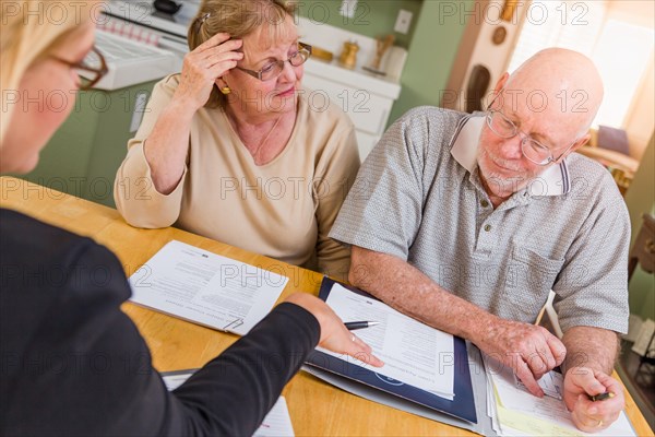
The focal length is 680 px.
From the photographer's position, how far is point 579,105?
1.41 m

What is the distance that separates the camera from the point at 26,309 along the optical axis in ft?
1.82

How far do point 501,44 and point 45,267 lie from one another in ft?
21.2

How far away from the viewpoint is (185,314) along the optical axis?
1.15 m

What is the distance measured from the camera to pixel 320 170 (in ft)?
5.36

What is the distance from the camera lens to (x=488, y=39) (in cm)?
650

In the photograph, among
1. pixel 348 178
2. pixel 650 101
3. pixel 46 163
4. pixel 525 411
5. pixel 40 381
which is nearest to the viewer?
pixel 40 381

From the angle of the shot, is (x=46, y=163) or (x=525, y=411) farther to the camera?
(x=46, y=163)

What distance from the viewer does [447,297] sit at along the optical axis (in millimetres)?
1366

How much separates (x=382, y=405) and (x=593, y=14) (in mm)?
6441

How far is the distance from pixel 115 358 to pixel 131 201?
875 mm

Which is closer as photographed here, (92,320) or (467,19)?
(92,320)

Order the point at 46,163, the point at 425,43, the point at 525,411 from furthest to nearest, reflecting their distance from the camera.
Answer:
1. the point at 425,43
2. the point at 46,163
3. the point at 525,411

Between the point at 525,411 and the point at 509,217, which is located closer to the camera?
the point at 525,411

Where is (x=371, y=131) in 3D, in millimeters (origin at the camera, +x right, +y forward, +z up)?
(250, 3854, 490)

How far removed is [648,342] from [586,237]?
209 cm

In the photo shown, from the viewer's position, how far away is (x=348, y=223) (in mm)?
1502

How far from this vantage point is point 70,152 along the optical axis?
236 centimetres

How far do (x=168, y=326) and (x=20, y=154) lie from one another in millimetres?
585

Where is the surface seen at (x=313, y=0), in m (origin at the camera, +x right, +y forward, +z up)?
(-0.09, 4.35, 1.39)

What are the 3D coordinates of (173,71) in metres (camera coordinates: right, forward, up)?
(-0.67, 2.95, 0.64)

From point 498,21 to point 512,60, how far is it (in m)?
0.39

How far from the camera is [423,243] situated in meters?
1.56
